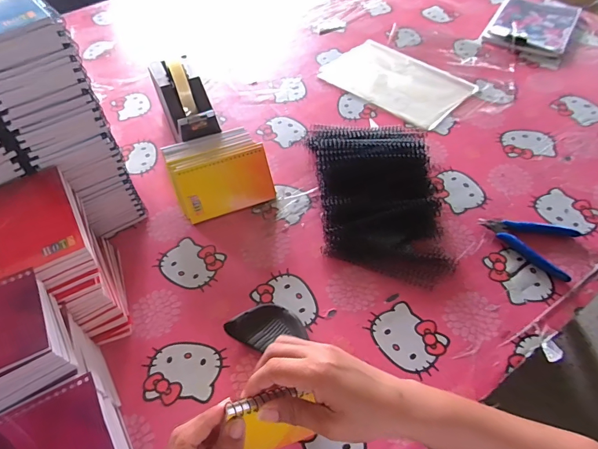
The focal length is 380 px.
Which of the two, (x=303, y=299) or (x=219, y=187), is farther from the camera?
(x=219, y=187)

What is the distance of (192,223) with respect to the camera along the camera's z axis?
0.55 m

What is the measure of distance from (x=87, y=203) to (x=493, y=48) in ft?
2.72

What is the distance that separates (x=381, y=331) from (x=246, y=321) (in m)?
0.16

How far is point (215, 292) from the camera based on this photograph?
48.6 cm

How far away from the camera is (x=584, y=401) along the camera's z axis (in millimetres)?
1289

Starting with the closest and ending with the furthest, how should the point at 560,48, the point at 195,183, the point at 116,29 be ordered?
the point at 195,183 → the point at 560,48 → the point at 116,29

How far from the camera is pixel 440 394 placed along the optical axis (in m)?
0.31

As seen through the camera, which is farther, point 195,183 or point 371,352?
point 195,183

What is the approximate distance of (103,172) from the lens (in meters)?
0.47

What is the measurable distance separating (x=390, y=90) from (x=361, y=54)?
10.9cm

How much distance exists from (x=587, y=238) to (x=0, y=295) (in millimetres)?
689

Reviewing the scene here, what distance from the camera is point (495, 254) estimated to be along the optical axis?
532mm

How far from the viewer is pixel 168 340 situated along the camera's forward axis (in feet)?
1.46

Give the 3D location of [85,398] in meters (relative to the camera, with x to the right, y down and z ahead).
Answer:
(-0.179, 0.146, 0.300)

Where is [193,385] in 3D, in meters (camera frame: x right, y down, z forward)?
(-0.120, 0.183, 0.416)

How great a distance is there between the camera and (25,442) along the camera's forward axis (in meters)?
0.28

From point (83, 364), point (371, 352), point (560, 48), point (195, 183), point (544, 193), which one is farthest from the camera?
point (560, 48)

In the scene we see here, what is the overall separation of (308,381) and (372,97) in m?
0.60

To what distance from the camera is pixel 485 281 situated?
0.51m

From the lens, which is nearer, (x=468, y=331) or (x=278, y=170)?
(x=468, y=331)

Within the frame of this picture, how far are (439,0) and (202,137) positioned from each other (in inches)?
29.80

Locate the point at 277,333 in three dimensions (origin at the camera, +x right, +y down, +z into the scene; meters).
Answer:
(-0.026, 0.128, 0.440)
